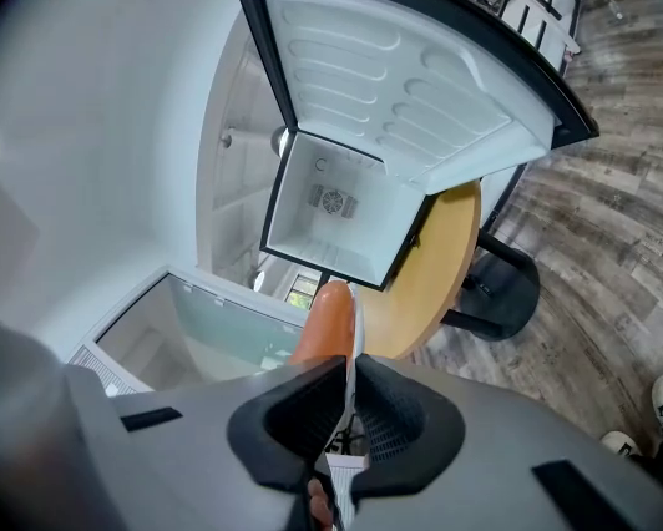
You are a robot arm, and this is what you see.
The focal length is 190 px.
> From this vantage point, how far off is the point at (205, 315)? (Unit: feet) Return JSON.
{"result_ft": 5.4}
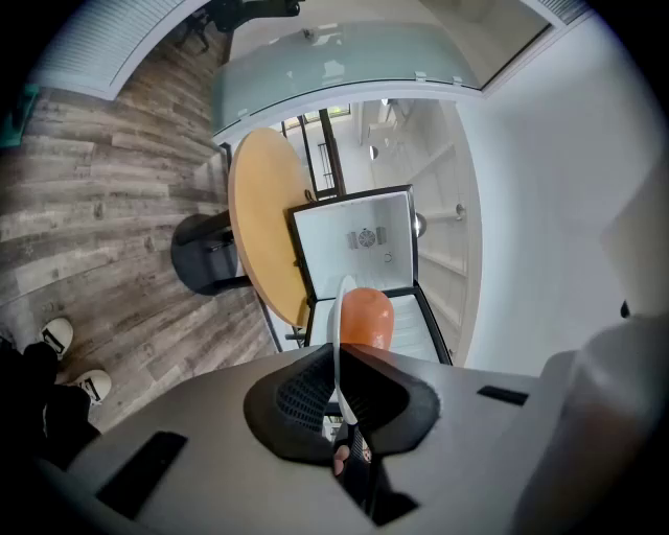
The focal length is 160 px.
> From this vantage point, how far off is the point at (253, 159)? (Unit: feet) Return JSON.
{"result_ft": 1.3}
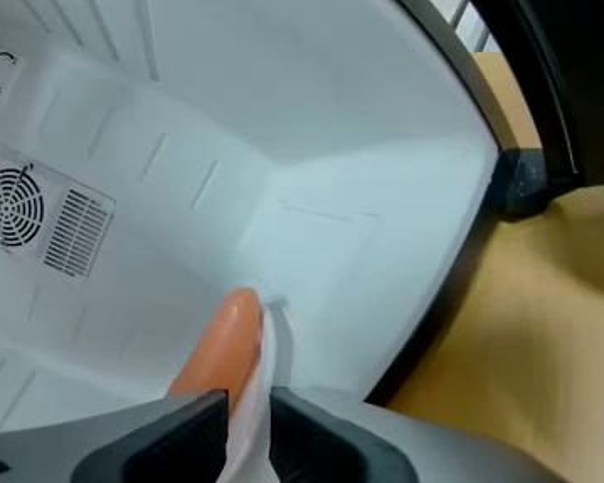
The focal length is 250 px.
> From this vantage point, how far off is the fan vent @ (15, 201)? (Unit: feet) Return JSON.
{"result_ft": 0.5}
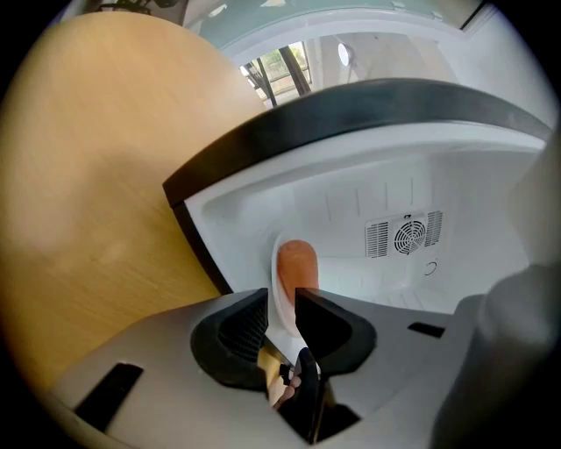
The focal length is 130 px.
> From this vantage point, how far off is the point at (371, 192)? (Unit: feet) Return JSON.
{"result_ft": 0.7}
